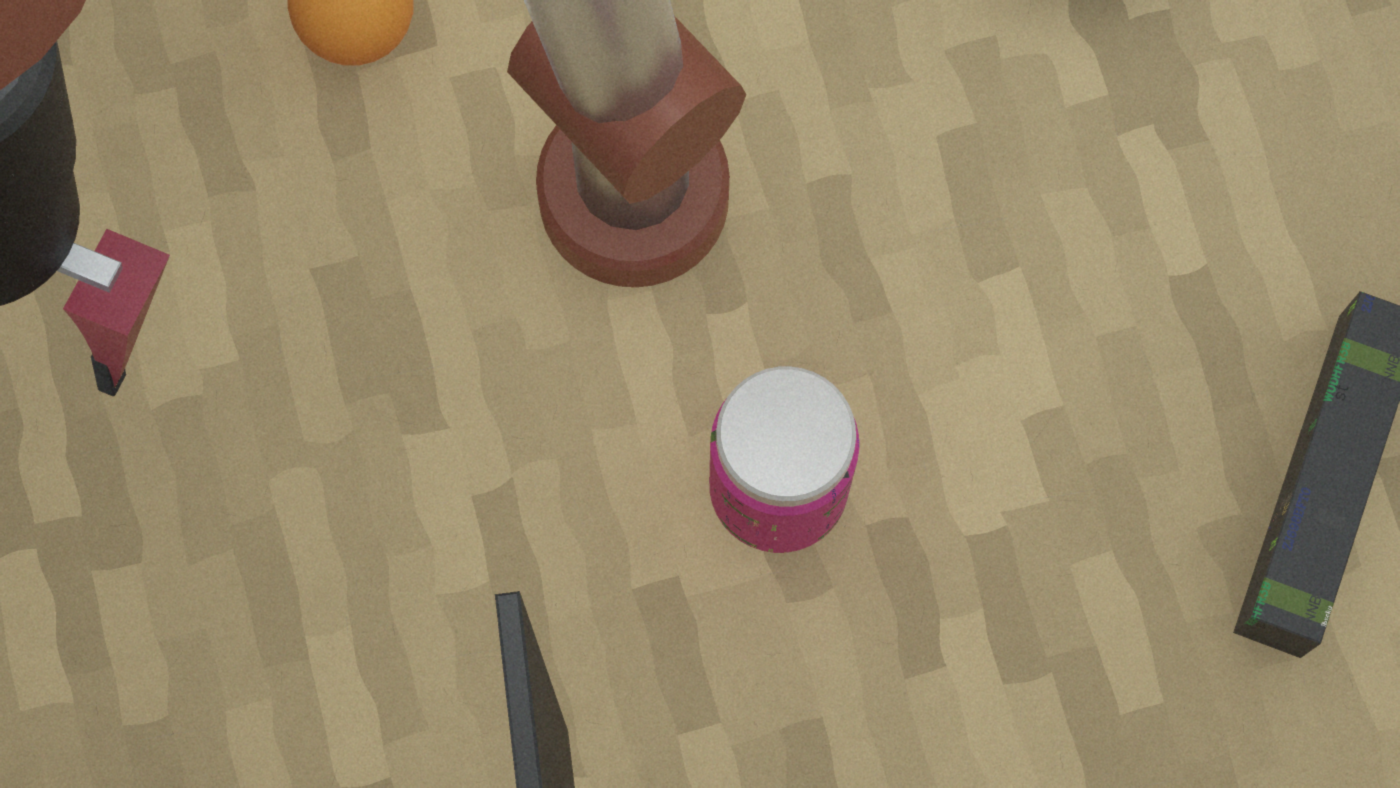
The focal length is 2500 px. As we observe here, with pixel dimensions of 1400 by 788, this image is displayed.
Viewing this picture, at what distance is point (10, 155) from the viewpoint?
706 mm

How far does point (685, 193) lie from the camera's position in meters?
1.280

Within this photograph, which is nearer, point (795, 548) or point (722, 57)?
point (795, 548)

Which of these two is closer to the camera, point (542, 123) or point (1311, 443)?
point (1311, 443)

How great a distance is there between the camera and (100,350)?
2.794 feet

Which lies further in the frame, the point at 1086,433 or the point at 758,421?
the point at 1086,433

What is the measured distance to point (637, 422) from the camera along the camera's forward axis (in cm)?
128.4

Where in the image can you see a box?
[1327, 481]

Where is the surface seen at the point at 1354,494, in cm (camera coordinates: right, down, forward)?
(32.3, 5.0, 123.0)

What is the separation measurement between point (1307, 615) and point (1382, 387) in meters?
0.124

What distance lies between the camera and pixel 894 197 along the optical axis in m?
1.317

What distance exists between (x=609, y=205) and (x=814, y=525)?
19.0 cm

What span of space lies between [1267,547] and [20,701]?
0.627m

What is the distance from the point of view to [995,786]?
1.235 m

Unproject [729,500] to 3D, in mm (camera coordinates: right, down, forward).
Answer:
(14, 51, 1199)

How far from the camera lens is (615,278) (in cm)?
128.8

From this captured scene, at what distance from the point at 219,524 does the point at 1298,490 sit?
541 millimetres

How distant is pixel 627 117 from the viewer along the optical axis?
3.679 feet
